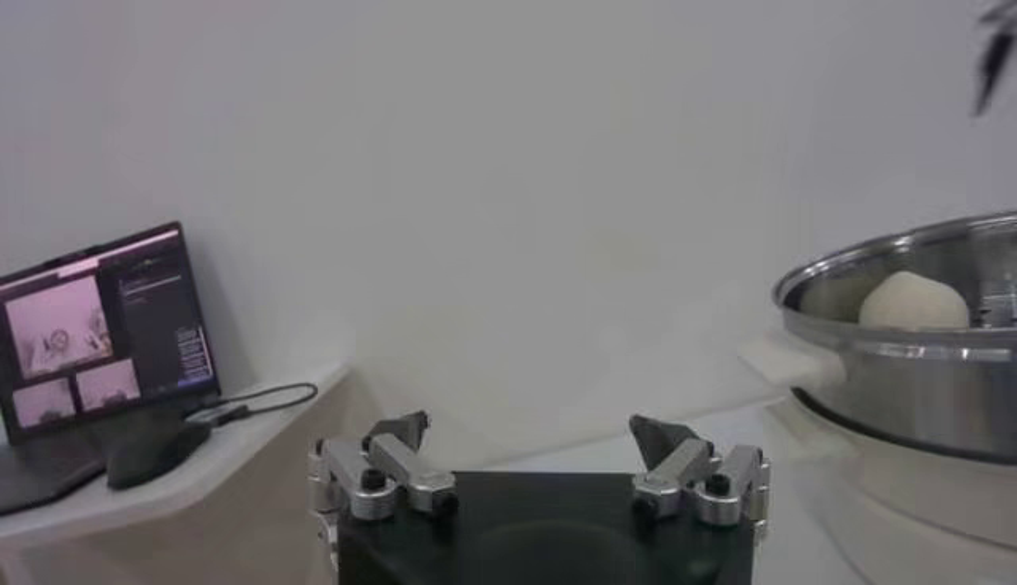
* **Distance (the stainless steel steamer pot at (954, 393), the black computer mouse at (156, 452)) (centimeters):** 60.6
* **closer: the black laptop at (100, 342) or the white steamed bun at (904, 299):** white steamed bun
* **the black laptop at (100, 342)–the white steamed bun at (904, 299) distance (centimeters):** 96.8
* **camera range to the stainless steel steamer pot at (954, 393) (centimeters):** 27.4
